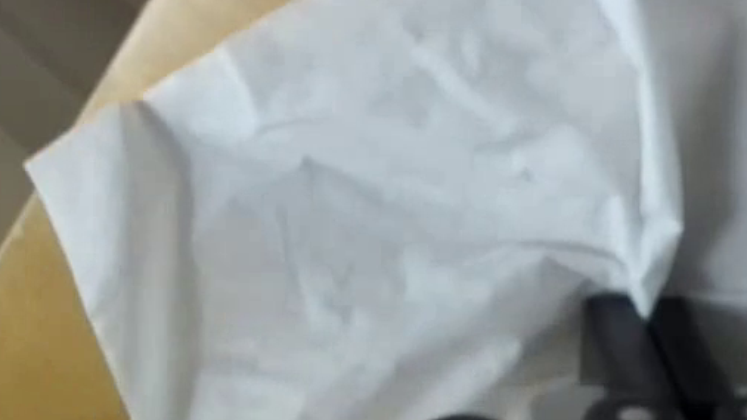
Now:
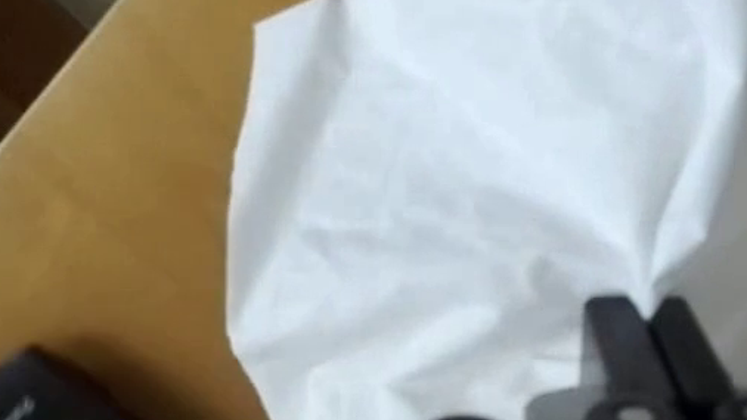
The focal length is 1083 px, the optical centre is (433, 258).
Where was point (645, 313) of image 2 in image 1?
moved
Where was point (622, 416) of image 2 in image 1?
on the gripper
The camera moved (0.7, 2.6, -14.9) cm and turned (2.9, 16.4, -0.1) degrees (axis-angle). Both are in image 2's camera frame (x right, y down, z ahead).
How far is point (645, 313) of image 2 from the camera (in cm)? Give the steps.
Same point in image 1: it moved, so can't triangulate
Depth ~ 16.0 cm
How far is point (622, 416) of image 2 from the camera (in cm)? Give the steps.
Same point in image 1: it moves with the camera, so can't triangulate
Depth ~ 12.7 cm
